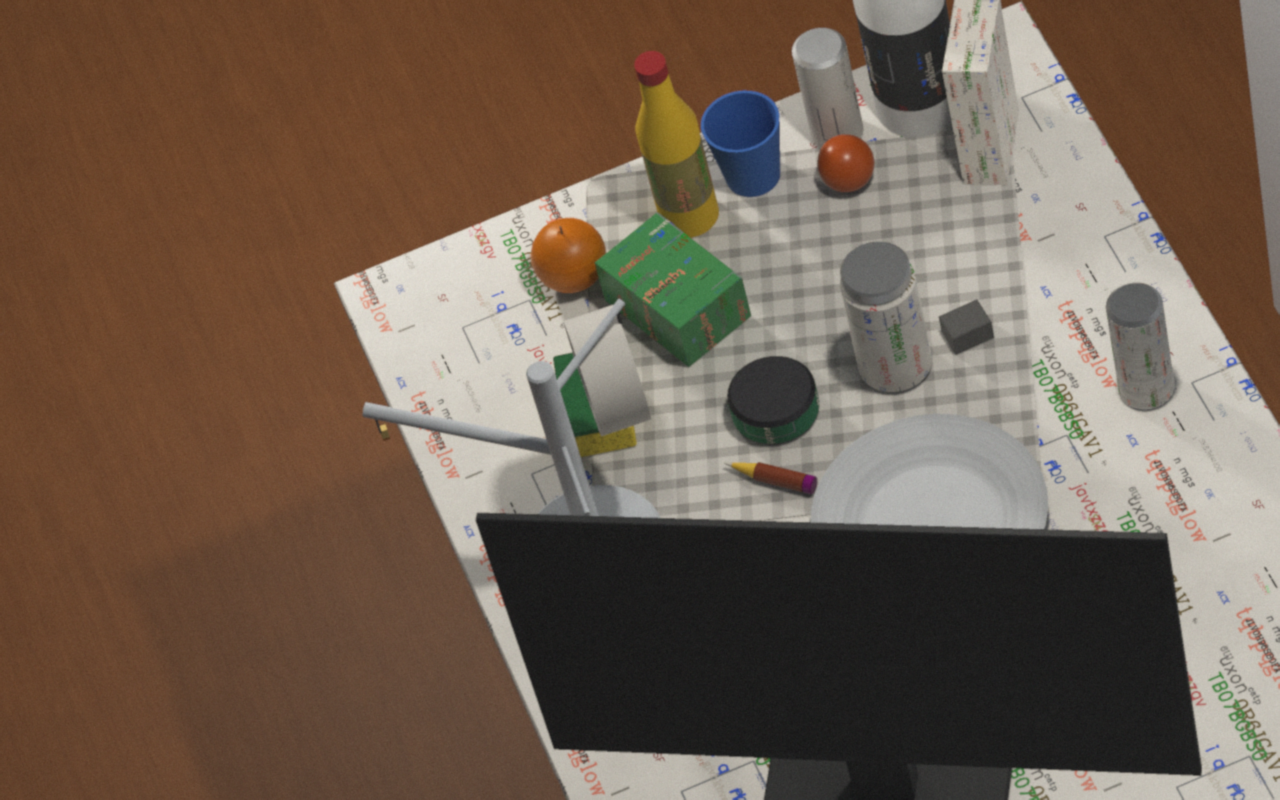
Prompt: What's the grasp width for the can located at (1140,345)?
Options: 0.11 m | 0.05 m | 0.02 m | 0.25 m
Response: 0.05 m

Prompt: How about the jar, does it exceed 0.03 m across?
Options: No | Yes
Response: Yes

Prompt: Depth reading at the can located at (1140,345)?
Options: 4.50 m | 2.66 m | 1.57 m | 0.93 m
Response: 4.50 m

